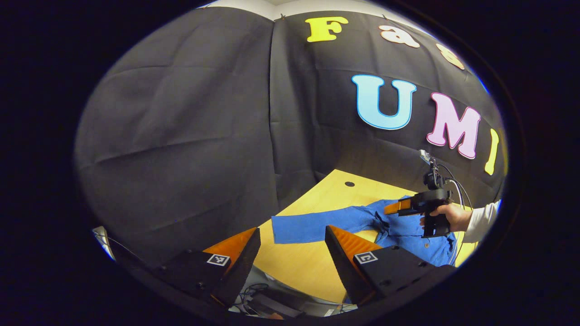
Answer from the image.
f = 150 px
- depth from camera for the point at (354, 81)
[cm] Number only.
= 54.9
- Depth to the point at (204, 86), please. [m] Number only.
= 0.442
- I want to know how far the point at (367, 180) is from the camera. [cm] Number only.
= 71.7
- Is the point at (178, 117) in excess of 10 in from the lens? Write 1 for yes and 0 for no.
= 1
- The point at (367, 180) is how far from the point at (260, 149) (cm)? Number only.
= 61.1
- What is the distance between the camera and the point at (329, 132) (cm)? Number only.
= 75.8
